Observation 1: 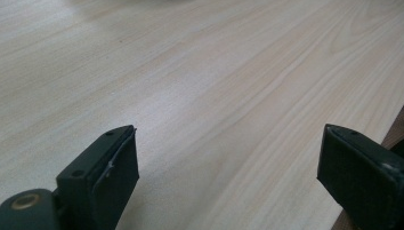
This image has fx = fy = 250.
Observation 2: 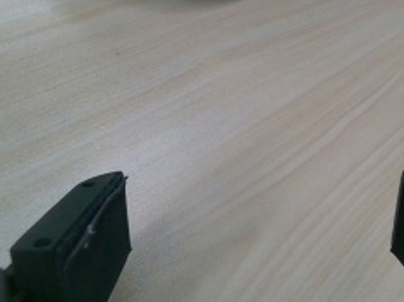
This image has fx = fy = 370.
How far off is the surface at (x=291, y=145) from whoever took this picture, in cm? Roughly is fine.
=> 17 cm
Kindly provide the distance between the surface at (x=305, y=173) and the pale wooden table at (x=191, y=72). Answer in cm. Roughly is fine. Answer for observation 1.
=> 9 cm
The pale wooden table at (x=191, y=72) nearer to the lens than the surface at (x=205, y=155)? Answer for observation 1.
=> no
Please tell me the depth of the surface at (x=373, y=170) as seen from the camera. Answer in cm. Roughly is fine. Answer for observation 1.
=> 7 cm
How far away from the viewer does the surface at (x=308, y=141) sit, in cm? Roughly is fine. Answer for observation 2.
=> 17 cm
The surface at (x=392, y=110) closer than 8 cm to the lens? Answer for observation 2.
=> no
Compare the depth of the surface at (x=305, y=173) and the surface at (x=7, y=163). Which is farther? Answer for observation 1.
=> the surface at (x=305, y=173)
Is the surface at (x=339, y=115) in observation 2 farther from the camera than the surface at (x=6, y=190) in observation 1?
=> yes
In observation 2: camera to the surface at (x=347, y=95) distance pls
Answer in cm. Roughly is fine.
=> 20 cm
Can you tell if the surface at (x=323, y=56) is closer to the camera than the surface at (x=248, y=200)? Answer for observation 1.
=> no
